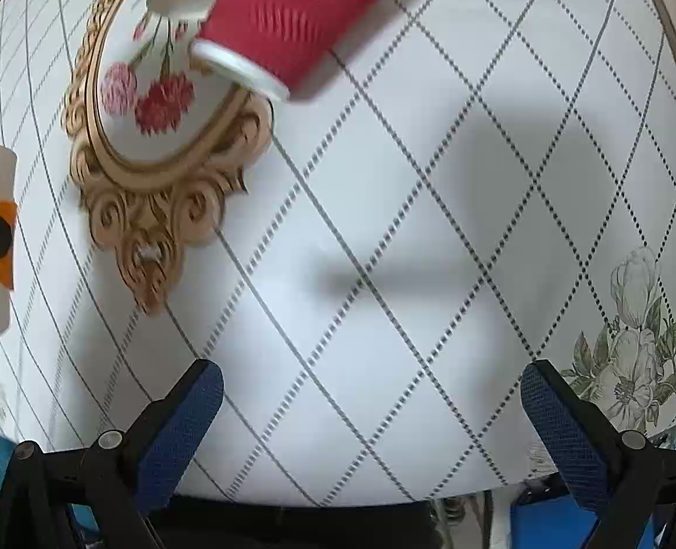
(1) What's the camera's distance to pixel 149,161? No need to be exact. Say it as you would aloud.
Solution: Twenty-one centimetres
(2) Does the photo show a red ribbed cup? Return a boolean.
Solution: True
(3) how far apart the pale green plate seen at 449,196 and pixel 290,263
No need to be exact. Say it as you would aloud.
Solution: Not in this picture
